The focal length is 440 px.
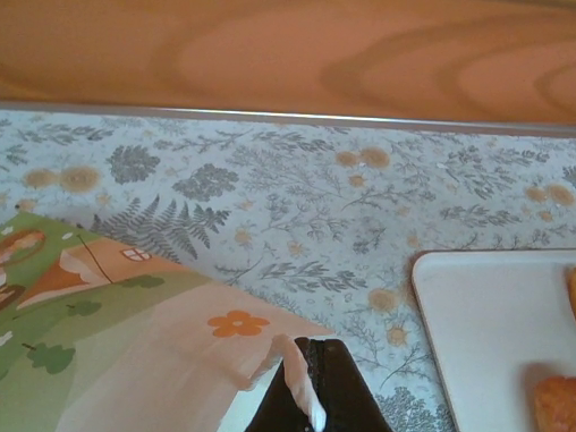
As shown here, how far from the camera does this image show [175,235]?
463 mm

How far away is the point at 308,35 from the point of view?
1.824 feet

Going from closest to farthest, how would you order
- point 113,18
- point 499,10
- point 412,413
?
point 412,413
point 113,18
point 499,10

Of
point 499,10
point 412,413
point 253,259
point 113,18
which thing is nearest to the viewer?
point 412,413

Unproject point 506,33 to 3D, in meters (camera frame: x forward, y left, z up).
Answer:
(0.580, -0.297, 0.249)

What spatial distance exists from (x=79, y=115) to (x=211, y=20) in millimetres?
201

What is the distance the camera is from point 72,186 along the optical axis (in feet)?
1.596

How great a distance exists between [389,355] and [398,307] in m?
0.052

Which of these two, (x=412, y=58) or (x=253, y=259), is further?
(x=412, y=58)

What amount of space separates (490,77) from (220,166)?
416 millimetres

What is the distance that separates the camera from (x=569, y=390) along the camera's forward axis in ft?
1.160

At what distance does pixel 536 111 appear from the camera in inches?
27.09

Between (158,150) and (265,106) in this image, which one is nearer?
(158,150)

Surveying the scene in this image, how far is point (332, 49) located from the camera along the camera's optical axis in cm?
57.4

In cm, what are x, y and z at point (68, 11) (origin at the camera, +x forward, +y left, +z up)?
(50.4, 24.9, 23.2)

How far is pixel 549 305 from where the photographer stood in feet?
1.518

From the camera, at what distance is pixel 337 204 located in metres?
0.519

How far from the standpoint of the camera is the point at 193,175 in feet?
1.703

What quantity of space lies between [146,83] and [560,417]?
57.7 cm

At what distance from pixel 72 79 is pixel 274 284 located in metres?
0.377

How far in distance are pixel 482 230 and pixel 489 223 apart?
0.055ft

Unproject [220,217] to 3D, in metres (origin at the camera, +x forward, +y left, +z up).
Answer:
(0.486, 0.073, -0.001)

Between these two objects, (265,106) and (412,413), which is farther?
(265,106)
